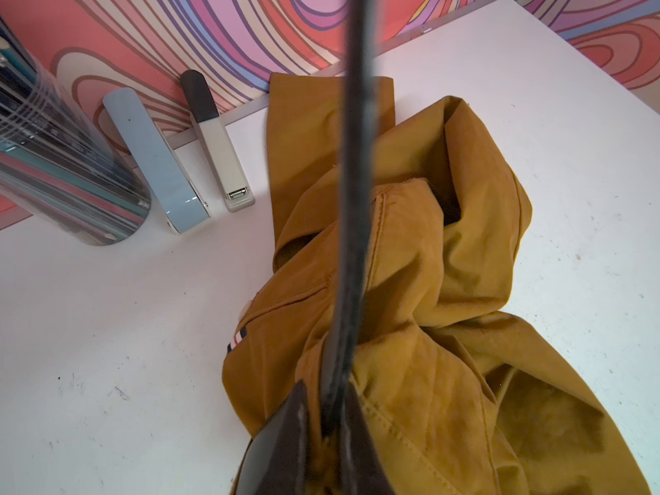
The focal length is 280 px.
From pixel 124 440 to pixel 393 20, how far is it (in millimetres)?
621

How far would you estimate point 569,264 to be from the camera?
34.9 centimetres

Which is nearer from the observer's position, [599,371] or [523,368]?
[523,368]

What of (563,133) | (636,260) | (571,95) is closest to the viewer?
(636,260)

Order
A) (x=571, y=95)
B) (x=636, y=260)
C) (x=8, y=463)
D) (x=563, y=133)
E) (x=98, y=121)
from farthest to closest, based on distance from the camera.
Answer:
1. (x=571, y=95)
2. (x=563, y=133)
3. (x=636, y=260)
4. (x=98, y=121)
5. (x=8, y=463)

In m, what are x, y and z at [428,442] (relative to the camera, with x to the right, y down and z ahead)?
(0.038, 0.071, 0.110)

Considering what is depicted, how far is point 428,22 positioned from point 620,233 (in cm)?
42.8

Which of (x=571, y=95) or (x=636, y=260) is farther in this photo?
(x=571, y=95)

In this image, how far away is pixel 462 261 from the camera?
0.803 feet

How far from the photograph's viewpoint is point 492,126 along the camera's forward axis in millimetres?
418

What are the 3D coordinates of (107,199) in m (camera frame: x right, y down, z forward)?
(-0.206, -0.042, 0.247)

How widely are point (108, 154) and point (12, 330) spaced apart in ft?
0.599

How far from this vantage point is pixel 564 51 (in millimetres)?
497

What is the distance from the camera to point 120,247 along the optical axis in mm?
288

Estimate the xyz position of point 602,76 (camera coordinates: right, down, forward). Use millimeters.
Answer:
(459, -271, 483)

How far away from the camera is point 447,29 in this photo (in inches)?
19.25

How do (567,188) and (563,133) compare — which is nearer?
(567,188)

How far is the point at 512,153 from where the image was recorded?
403 mm

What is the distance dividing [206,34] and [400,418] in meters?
0.385

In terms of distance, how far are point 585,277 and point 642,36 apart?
44.9 cm

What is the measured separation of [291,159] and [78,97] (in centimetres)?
22.6

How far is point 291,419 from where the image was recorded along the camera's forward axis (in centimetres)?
7.3

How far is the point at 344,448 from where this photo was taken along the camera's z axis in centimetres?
6.6
